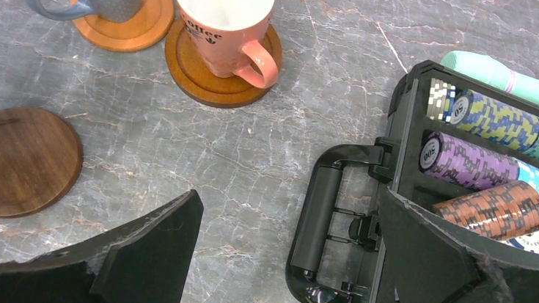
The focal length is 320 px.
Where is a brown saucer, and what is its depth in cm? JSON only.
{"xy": [31, 142], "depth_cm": 25.4}
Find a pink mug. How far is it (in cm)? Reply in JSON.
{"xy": [226, 10], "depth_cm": 21.3}
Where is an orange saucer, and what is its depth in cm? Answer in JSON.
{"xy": [128, 36], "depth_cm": 29.1}
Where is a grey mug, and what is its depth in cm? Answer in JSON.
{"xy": [111, 1], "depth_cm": 26.2}
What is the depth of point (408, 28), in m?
0.363
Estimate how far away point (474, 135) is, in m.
0.279
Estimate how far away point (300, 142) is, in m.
0.302
